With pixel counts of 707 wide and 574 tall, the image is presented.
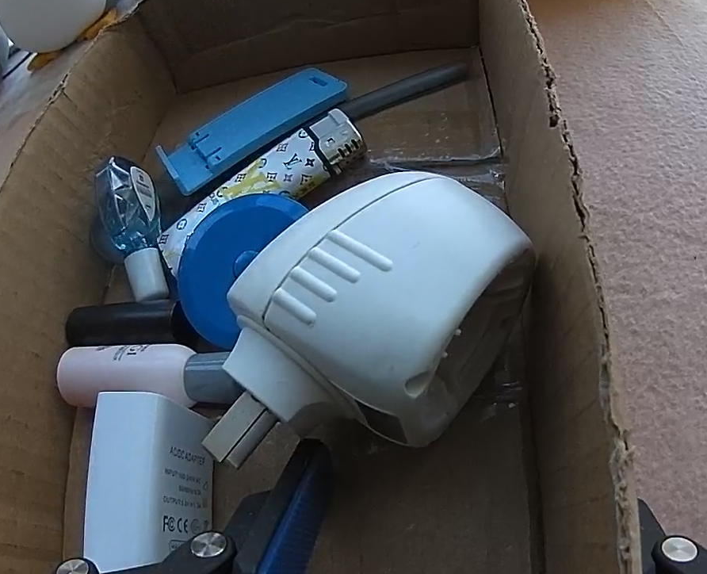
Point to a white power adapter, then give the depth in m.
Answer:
[140, 481], 0.099 m

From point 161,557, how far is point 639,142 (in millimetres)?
205

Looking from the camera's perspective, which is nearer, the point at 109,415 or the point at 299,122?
the point at 109,415

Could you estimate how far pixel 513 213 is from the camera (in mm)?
148

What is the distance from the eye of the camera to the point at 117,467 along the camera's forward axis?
102 millimetres

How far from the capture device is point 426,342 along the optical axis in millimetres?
83

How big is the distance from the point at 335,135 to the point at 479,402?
0.101 m

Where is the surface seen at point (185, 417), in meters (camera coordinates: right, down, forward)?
(-0.044, 0.032, 0.117)

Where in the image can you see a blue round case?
(235, 259)

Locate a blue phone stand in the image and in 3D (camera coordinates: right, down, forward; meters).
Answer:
[259, 124], at (-0.038, -0.063, 0.182)

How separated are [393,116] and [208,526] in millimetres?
155

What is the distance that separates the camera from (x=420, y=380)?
0.085 meters

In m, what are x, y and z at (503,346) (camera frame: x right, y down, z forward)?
(0.040, 0.016, 0.127)

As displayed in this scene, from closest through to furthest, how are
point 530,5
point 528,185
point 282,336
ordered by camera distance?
1. point 282,336
2. point 528,185
3. point 530,5

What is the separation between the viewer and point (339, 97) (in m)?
0.185

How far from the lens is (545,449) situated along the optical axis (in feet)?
0.343

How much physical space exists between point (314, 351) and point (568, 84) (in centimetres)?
16.6

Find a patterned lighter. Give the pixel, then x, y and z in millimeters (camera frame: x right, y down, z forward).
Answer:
(275,172), at (-28, -39, 164)

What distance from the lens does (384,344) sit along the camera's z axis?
0.085 metres

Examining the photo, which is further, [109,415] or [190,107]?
[190,107]

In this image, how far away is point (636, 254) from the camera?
13.9cm
